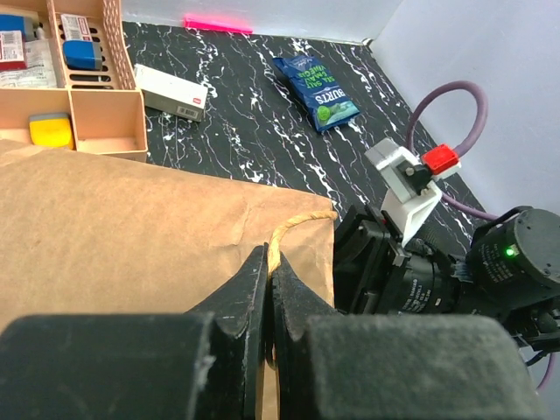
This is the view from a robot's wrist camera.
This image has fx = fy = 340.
<question>Depth check: which is nearer the camera, the spot at (471,35) or the spot at (226,78)?</question>
<answer>The spot at (226,78).</answer>
<question>How far away does the spot at (242,304) sit from the point where this was shot? Answer in centimetres.</question>
<answer>About 8.5 cm.</answer>
<question>the spot at (106,151) further than 20 cm from cam
(Y/N)</question>
<answer>Y.</answer>
<question>What is the true 3D distance from the spot at (242,304) to the spot at (416,167)? Answer in centimetres.</question>
<answer>About 19.8 cm.</answer>
<question>Looking at this photo, is the spot at (416,167) farther from the camera than the spot at (120,106)? (Y/N)</question>
<answer>N.</answer>
<question>How far does the camera sit from the spot at (17,114)? Answer in centimetres.</question>
<answer>About 39.9 cm.</answer>
